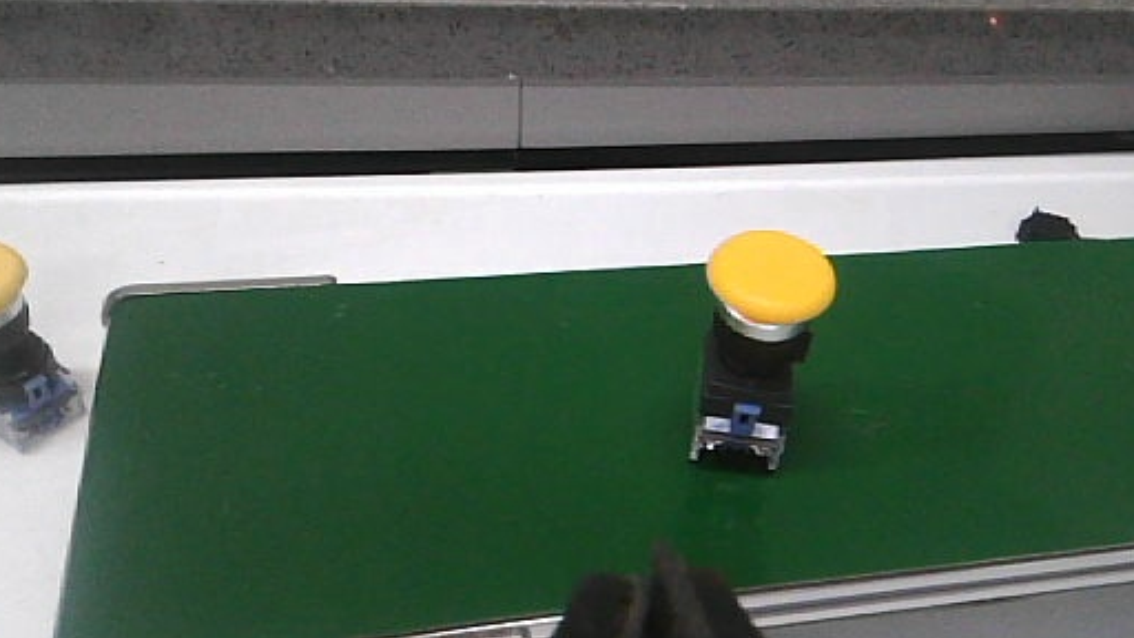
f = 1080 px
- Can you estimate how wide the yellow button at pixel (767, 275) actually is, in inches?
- The width of the yellow button at pixel (767, 275) is 1.4 inches.
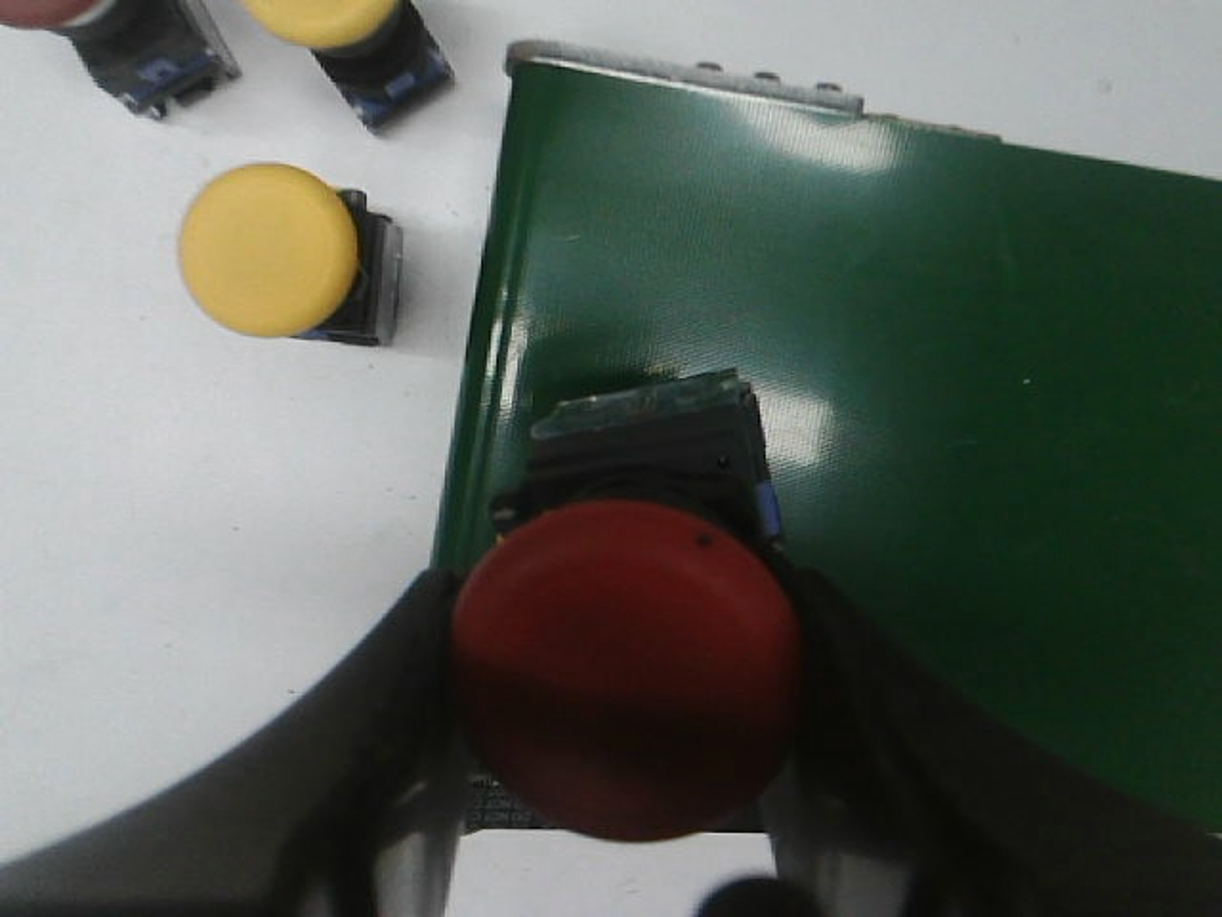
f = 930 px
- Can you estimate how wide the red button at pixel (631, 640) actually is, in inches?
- The width of the red button at pixel (631, 640) is 1.5 inches.
